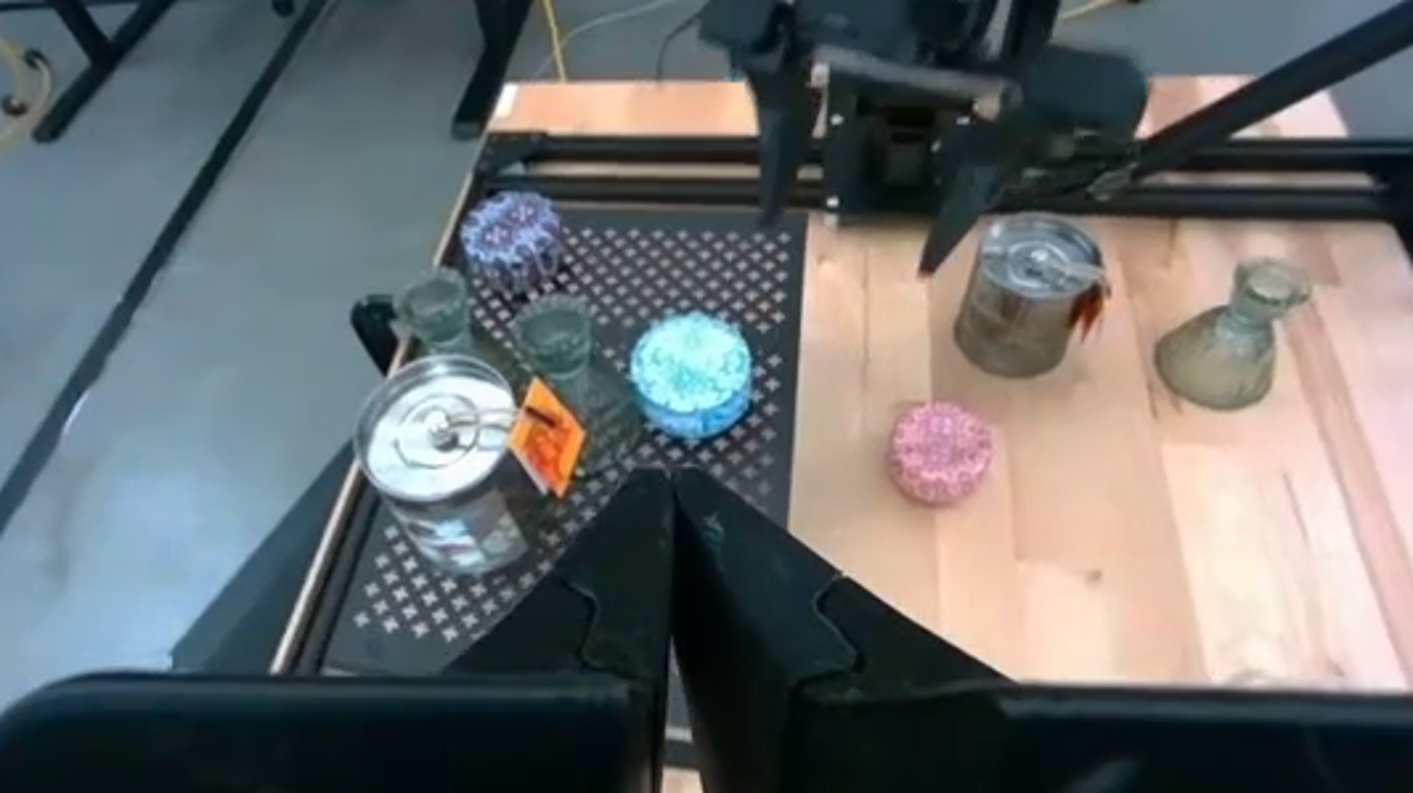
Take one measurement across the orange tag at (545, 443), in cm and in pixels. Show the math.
Physical size ≈ 3.9 cm
Opposite edges: (533, 477), (563, 400)
Apparent size = sqrt((563 - 533)^2 + (477 - 400)^2) = 83 px
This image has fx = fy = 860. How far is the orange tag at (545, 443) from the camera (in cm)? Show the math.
Depth = focal length * physical size / apparent size = 860 * 3.9 / 83 = 40.4 cm
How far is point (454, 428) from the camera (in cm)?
38.4
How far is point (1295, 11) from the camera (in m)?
2.06
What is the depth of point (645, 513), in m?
0.09
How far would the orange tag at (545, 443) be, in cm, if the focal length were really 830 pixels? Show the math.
Depth = focal length * physical size / apparent size = 830 * 3.9 / 83 = 39.0 cm
